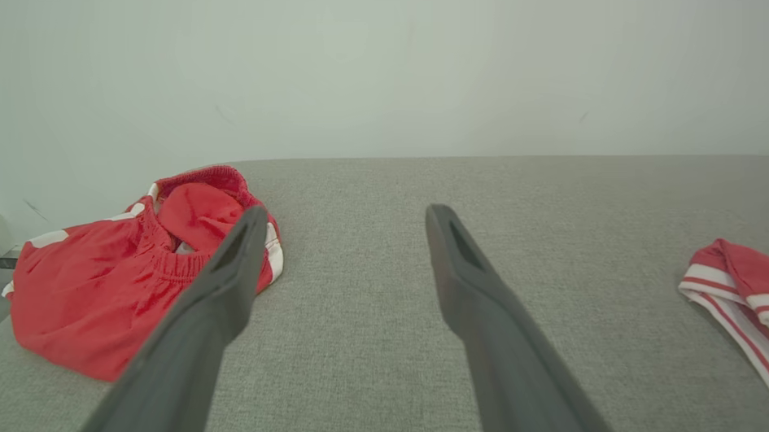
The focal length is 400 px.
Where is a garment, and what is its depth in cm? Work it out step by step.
Position in the image: (104, 272)
Edge pixels: (36, 352), (185, 173)
Span in the image = sqrt((185 - 36)**2 + (352 - 173)**2) = 233 px
Actual span ~ 18.4 cm
Distance from the camera = focal length * actual span / span in the image = 400 * 18.4 / 233 = 31.6 cm
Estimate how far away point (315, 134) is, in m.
0.663
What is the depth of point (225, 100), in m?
0.655
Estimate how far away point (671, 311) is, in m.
0.239
